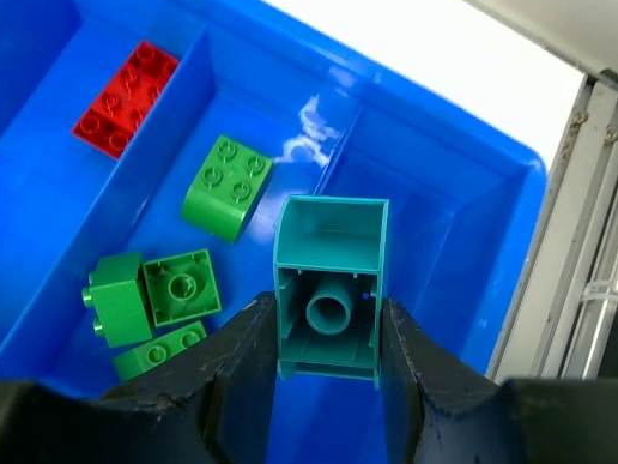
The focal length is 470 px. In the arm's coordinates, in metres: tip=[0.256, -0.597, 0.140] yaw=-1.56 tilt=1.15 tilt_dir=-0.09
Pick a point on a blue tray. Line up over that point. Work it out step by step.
Blue tray: at (94, 20)
Going straight down, the gripper lands at: (329, 308)
Offset right in the image ~ -0.118 m
Offset up in the image ~ 0.167 m
Image right, in the arm's axes = (cos(yaw), sin(yaw)) = (cos(-1.56), sin(-1.56)) = (0.011, -1.000)
Image up, in the arm's axes = (-sin(yaw), cos(yaw)) = (1.000, 0.011)
Move = offset right * image right + offset up * image up = -0.118 * (0.011, -1.000) + 0.167 * (1.000, 0.011) = (0.166, 0.120) m
Target = tip + move = (0.256, -0.597) + (0.166, 0.120) = (0.422, -0.477) m
Distance to move = sqrt(0.166**2 + 0.120**2) = 0.205 m
Lined up already (within 0.02 m)? 0.205 >= 0.02, so no
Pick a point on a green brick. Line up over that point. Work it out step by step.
Green brick: at (224, 191)
Going straight down, the gripper lands at: (329, 308)
Offset right in the image ~ -0.041 m
Offset up in the image ~ 0.071 m
Image right, in the arm's axes = (cos(yaw), sin(yaw)) = (cos(-1.56), sin(-1.56)) = (0.011, -1.000)
Image up, in the arm's axes = (-sin(yaw), cos(yaw)) = (1.000, 0.011)
Move = offset right * image right + offset up * image up = -0.041 * (0.011, -1.000) + 0.071 * (1.000, 0.011) = (0.071, 0.042) m
Target = tip + move = (0.256, -0.597) + (0.071, 0.042) = (0.327, -0.555) m
Distance to move = sqrt(0.071**2 + 0.042**2) = 0.082 m
Lined up already (within 0.02 m)? 0.082 >= 0.02, so no
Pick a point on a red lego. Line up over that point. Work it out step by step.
Red lego: at (113, 119)
Going straight down, the gripper lands at: (329, 308)
Offset right in the image ~ -0.098 m
Offset up in the image ~ 0.104 m
Image right, in the arm's axes = (cos(yaw), sin(yaw)) = (cos(-1.56), sin(-1.56)) = (0.011, -1.000)
Image up, in the arm's axes = (-sin(yaw), cos(yaw)) = (1.000, 0.011)
Move = offset right * image right + offset up * image up = -0.098 * (0.011, -1.000) + 0.104 * (1.000, 0.011) = (0.103, 0.099) m
Target = tip + move = (0.256, -0.597) + (0.103, 0.099) = (0.359, -0.498) m
Distance to move = sqrt(0.103**2 + 0.099**2) = 0.143 m
Lined up already (within 0.02 m)? 0.143 >= 0.02, so no
